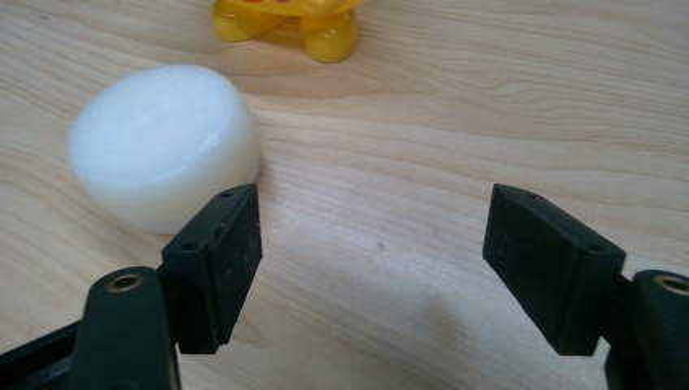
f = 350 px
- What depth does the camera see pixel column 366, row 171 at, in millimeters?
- The depth is 153 mm.
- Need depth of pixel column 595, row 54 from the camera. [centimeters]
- That's 18.9 cm.
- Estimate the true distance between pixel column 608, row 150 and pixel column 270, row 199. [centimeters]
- I get 14.9 cm.
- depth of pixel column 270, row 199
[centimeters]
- The camera is 14.8 cm from pixel column 270, row 199.
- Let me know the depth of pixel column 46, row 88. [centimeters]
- I'd estimate 19.2 cm.
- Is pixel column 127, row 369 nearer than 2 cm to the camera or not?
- Nope.
